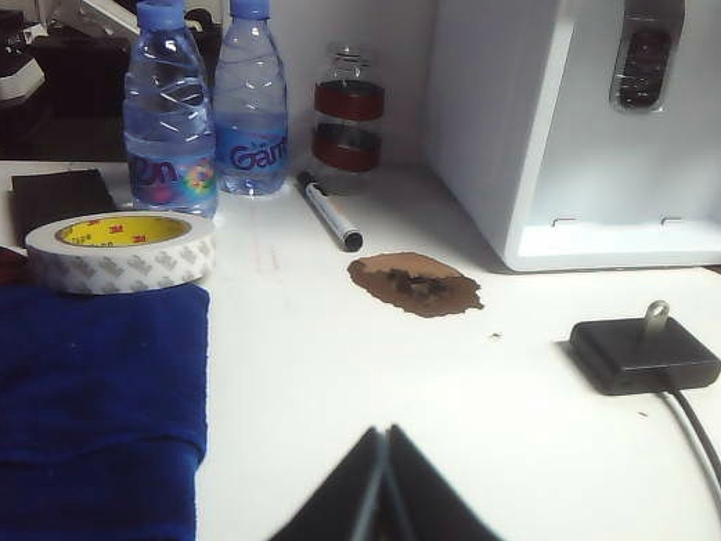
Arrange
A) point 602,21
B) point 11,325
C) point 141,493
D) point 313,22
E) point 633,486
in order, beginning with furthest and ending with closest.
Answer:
point 313,22 → point 602,21 → point 11,325 → point 633,486 → point 141,493

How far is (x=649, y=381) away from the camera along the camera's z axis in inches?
13.88

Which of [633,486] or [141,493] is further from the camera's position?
[633,486]

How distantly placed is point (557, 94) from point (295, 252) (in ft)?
0.709

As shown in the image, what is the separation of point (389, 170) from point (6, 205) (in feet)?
1.118

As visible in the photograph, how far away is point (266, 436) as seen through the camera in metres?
0.318

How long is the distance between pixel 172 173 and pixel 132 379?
198 millimetres

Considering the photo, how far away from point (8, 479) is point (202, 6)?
5515 mm

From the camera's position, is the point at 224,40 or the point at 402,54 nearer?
the point at 224,40

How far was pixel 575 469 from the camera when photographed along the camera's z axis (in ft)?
1.008

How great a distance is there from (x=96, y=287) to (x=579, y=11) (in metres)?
0.346

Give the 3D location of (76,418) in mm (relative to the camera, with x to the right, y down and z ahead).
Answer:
(-134, 70, 302)

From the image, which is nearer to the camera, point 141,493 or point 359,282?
point 141,493

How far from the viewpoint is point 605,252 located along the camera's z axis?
1.586ft

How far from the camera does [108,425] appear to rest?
299 millimetres

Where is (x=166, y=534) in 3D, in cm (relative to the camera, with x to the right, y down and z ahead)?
(-7.9, 10.8, 25.7)

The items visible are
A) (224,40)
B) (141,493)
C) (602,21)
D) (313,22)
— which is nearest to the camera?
(141,493)

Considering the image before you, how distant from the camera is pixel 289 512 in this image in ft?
0.918

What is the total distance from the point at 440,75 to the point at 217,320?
0.339 metres

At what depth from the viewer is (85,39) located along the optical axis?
347.1 centimetres

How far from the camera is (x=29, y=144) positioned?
2775 millimetres

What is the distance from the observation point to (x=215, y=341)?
1.241ft

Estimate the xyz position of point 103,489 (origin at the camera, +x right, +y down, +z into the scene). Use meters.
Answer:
(-0.111, 0.095, 0.275)
